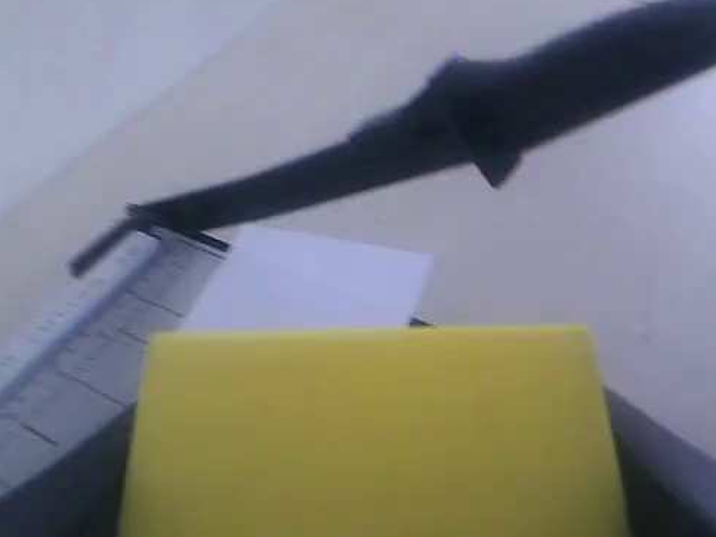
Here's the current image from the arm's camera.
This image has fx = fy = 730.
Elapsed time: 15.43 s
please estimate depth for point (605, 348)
34.9 centimetres
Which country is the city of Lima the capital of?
Lima is the capital of Peru.
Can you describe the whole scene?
A yellow block fills the lower middle of the view, close to the camera. Behind it are a flat white piece and a light item with dark lines on it at the left. A long dark object runs diagonally across the pale surface toward the upper right.
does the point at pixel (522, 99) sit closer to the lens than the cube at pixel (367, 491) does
no
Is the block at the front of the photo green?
No, the block at the front is yellow.
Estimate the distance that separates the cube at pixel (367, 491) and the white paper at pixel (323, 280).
26.8 centimetres
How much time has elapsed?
The elapsed time is 15.43 seconds.
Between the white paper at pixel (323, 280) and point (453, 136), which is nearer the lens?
point (453, 136)
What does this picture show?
It is a blurry close view of a yellow block in front of a pale surface, with a long dark object, a plain white piece and something with printed markings behind it.
